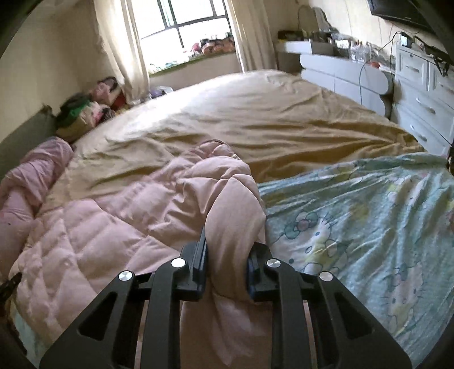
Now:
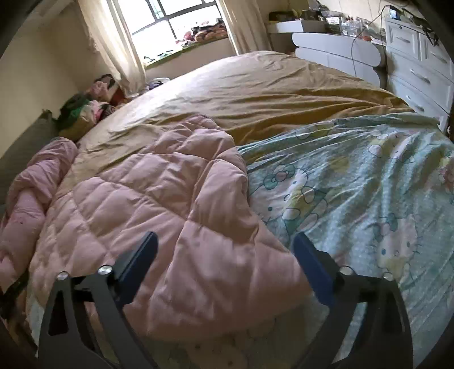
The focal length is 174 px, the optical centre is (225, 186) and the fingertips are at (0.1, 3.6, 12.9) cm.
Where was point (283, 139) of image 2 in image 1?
[306, 181]
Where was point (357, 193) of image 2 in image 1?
[376, 246]
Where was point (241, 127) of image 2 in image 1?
[258, 161]
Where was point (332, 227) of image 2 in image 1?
[352, 281]
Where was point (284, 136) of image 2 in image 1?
[307, 177]
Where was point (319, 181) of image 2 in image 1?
[342, 233]
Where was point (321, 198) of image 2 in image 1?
[343, 251]
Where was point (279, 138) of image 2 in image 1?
[301, 179]
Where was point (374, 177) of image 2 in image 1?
[392, 227]
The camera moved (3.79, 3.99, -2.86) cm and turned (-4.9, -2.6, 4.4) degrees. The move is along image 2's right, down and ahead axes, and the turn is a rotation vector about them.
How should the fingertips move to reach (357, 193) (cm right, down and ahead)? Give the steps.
Same point in image 1: (376, 246)
Lens distortion: too large to triangulate
Estimated depth ~ 17.8 cm
Right of the camera ~ 17.2 cm
Down from the camera ~ 1.0 cm
From the fingertips = (right, down, depth) - fingertips = (17.2, 1.0, 17.8) - (0.1, 3.6, 12.9) = (17.1, -2.6, 4.9) cm
Between the fingers? no
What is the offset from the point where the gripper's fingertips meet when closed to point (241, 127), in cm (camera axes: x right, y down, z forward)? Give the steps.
Same point in image 1: (258, 161)
Lens distortion: small
Without the rotation = (258, 161) rotated by (4.9, 2.6, -4.4) degrees = (264, 142)
Shift in x = 264 - 241 = 23 px
Pixels from centre = 264 - 225 = 39 px
Depth = (focal length * move right - pixels from centre * move ahead) / shift = (174 * 3.79 - 39 * (-2.86)) / 23 = (659.46 - (-111.54)) / 23 = 771 / 23 = 33.5 cm
Right of the camera ~ 3.1 cm
Down from the camera ~ -11.8 cm
From the fingertips = (right, down, depth) - fingertips = (3.1, -11.8, 33.5) - (0.1, 3.6, 12.9) = (3.0, -15.4, 20.6) cm
Between the fingers? no
